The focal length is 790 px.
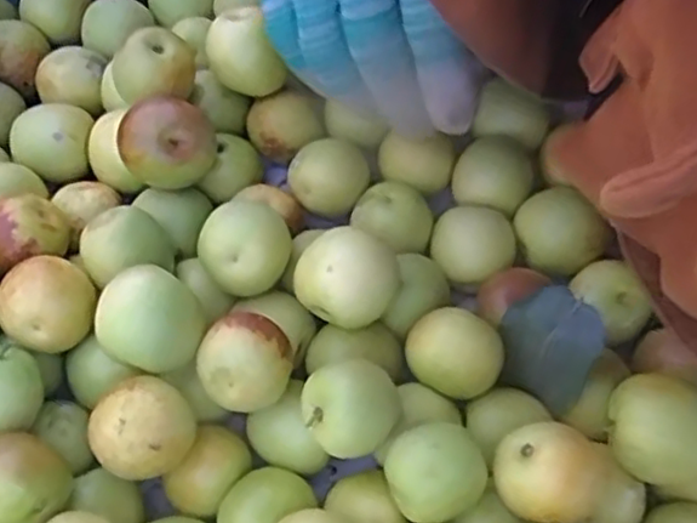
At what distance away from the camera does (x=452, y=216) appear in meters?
0.34

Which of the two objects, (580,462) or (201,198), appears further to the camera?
(201,198)

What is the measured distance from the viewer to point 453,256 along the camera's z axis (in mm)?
340

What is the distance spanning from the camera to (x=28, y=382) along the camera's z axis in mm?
284

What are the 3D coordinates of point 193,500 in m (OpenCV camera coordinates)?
(-0.058, 0.089, 0.295)

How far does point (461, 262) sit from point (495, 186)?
3.8cm

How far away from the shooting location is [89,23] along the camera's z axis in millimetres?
397

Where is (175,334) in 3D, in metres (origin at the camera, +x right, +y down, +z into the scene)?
(-0.062, 0.026, 0.283)

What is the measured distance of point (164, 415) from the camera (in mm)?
274

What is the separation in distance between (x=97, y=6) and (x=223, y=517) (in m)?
0.26

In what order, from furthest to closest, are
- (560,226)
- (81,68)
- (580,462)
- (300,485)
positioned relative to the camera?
1. (81,68)
2. (560,226)
3. (300,485)
4. (580,462)

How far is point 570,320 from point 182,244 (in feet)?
0.53

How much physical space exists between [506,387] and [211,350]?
11.3 centimetres

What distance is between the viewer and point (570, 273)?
33.5cm

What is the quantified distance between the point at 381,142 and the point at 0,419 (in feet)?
0.64

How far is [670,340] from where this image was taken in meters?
0.31

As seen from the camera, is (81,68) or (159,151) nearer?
(159,151)

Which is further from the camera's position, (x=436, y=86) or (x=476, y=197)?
(x=476, y=197)

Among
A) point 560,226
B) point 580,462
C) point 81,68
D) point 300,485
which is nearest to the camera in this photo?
point 580,462

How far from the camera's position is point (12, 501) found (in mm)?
257

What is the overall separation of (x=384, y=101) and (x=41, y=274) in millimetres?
143

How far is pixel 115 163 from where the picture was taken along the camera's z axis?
1.157 ft

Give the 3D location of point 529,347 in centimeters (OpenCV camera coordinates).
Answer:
(6.9, 3.3, 30.0)
